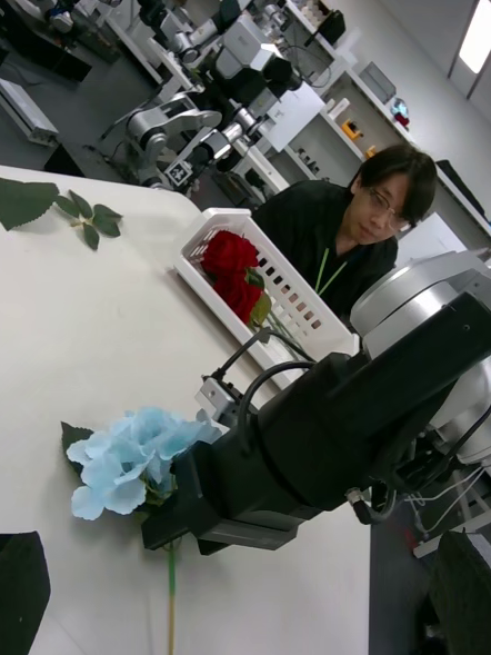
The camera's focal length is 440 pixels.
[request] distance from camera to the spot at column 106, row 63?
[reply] Around 480.0 cm
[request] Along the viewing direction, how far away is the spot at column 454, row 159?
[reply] Around 493.2 cm
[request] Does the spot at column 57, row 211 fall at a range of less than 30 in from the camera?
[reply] Yes
